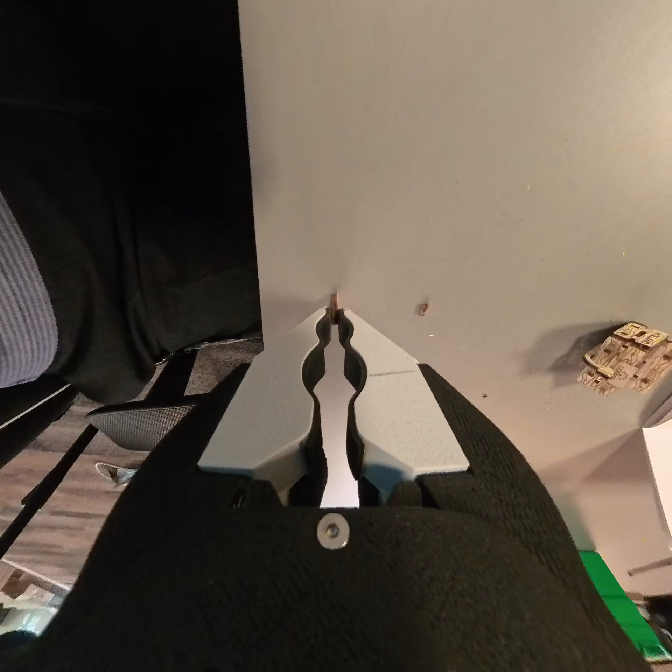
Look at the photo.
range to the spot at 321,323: 0.12 m
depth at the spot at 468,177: 0.12 m
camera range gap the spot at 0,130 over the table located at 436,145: 0.04 m
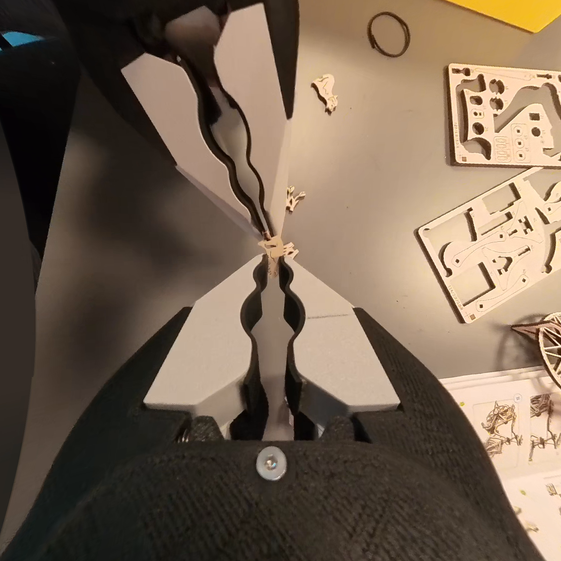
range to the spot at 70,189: 0.19 m
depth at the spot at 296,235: 0.21 m
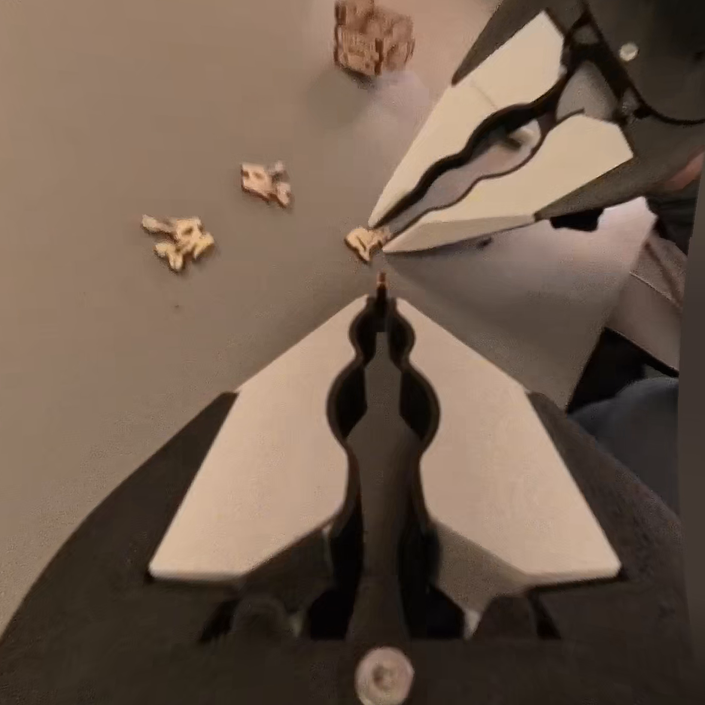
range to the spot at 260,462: 0.08 m
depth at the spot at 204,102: 0.20 m
